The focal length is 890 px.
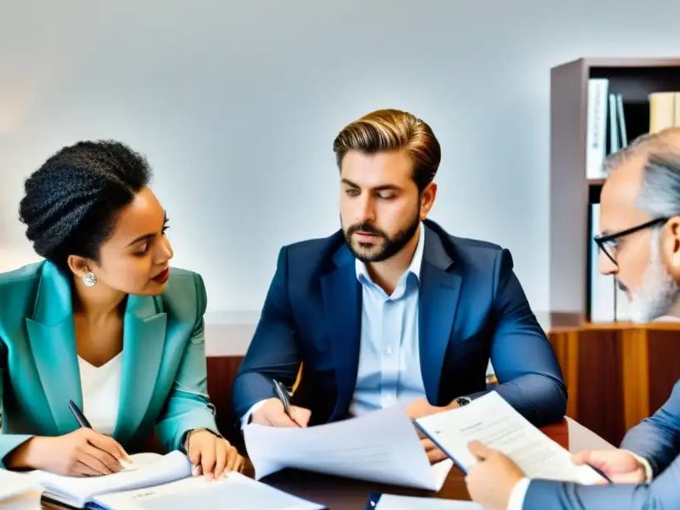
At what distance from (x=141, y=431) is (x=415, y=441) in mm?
774

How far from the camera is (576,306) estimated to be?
11.2 feet

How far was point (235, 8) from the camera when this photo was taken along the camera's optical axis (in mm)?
3569

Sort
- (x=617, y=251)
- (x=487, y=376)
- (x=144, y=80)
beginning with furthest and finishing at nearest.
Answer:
(x=144, y=80) > (x=487, y=376) > (x=617, y=251)

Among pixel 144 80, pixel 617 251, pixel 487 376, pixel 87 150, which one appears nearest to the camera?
pixel 617 251

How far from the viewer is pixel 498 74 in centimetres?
364

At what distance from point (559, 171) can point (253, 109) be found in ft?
4.13

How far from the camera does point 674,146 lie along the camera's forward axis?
1445mm

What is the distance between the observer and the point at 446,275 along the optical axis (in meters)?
2.26

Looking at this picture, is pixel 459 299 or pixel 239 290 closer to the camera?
pixel 459 299

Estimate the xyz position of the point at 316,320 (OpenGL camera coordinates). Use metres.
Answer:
(-0.06, -0.17, -2.25)

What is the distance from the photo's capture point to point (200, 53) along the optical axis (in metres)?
3.57

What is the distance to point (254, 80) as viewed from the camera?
11.8 ft

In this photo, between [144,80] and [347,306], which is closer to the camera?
[347,306]

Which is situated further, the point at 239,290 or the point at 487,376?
the point at 239,290

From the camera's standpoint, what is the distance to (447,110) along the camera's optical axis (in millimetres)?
3645

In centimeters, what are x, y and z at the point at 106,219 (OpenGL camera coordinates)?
(-51, 8, -193)

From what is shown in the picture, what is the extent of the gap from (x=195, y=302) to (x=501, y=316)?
77 cm

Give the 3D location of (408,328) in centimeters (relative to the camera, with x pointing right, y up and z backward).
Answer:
(18, -19, -228)

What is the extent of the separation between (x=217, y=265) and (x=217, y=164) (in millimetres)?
417

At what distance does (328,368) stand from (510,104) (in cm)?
183

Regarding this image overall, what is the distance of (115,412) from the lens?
203 centimetres

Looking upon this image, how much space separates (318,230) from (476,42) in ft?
3.33
